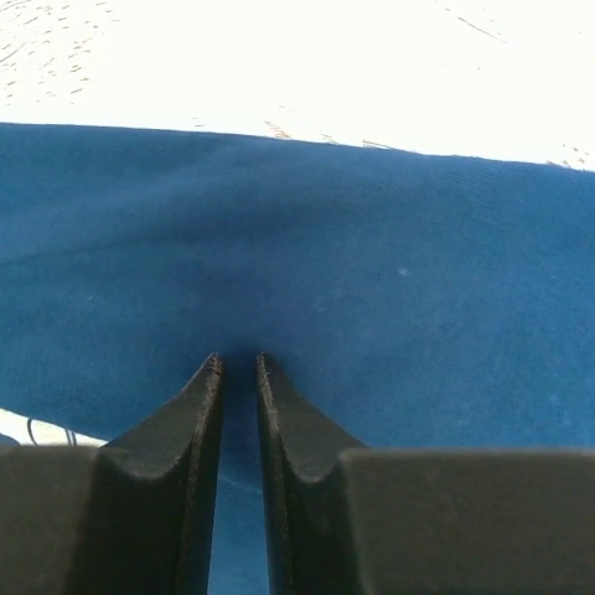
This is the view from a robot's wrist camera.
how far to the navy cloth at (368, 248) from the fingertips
approx. 0.051 m
